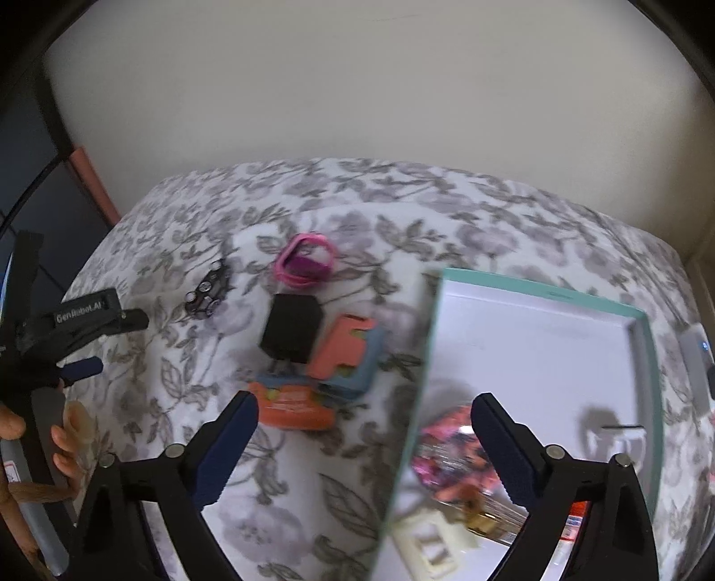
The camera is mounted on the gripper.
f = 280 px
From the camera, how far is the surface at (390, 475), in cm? 17.1 centimeters
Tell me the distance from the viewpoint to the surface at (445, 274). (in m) 0.223 meters
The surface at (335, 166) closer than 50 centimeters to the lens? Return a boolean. True
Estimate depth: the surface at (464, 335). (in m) 0.218 meters
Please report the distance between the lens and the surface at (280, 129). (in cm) 42.4 centimeters
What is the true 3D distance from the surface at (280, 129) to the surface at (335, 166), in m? 0.158 meters
